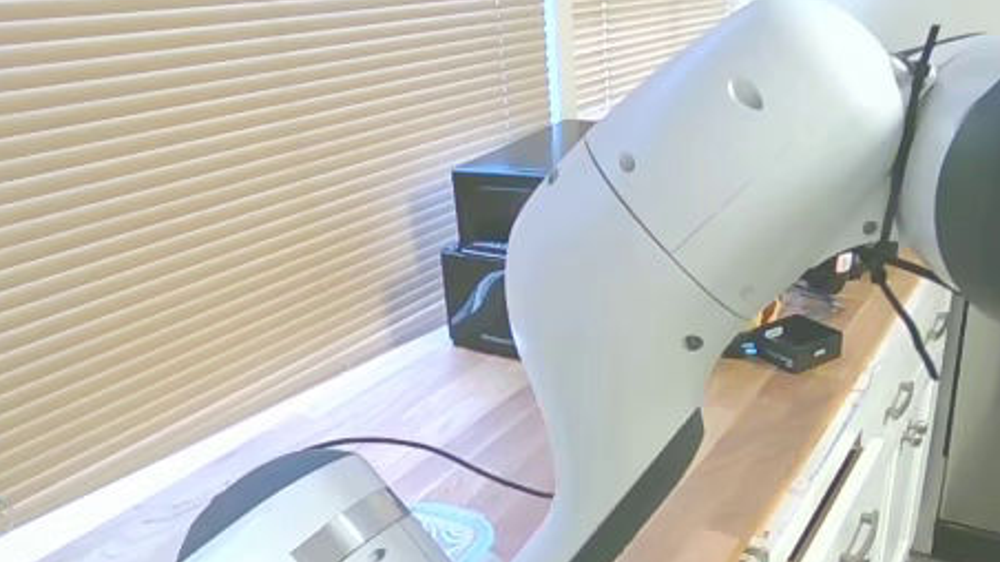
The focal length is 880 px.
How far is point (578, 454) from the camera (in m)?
0.374
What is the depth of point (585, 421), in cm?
36.6
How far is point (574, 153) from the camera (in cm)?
35.4
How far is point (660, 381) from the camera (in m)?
0.359
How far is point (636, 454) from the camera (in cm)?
37.1
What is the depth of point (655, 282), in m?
0.334
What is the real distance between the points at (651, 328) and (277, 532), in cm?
22.2
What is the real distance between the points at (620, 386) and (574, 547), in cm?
8.4
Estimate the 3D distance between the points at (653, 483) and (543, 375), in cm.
6.8
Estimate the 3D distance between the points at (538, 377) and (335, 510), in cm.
14.9
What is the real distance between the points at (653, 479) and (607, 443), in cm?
2.7
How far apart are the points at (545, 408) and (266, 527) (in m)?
0.167
